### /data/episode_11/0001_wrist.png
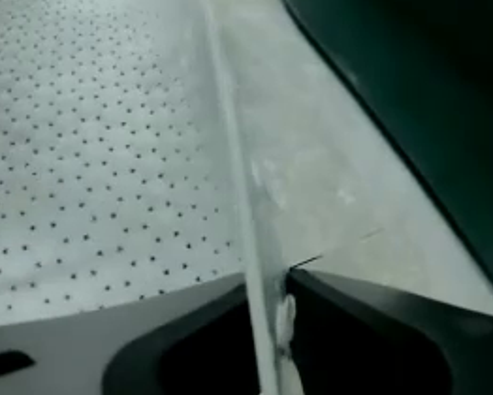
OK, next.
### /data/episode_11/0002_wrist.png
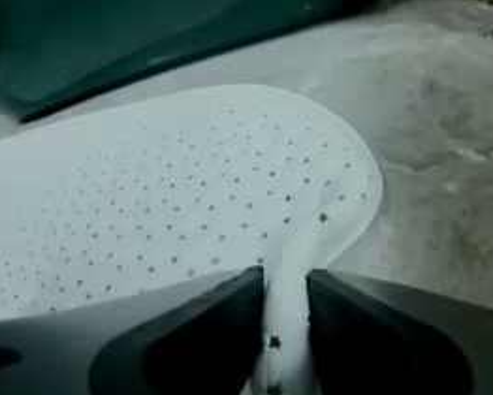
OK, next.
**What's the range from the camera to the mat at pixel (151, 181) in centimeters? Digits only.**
17.8

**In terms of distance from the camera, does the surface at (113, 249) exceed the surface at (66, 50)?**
No

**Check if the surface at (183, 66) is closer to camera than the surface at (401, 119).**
No

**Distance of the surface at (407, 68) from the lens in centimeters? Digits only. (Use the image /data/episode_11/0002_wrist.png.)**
21.0

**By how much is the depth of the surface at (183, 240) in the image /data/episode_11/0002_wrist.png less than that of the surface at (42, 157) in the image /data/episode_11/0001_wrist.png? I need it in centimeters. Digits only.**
5.7

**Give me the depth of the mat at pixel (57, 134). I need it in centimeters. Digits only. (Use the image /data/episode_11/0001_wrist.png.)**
22.0

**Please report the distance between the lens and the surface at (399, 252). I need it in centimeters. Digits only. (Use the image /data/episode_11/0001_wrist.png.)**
26.4

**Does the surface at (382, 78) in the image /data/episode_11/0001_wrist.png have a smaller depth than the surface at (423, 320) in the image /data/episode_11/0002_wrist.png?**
No

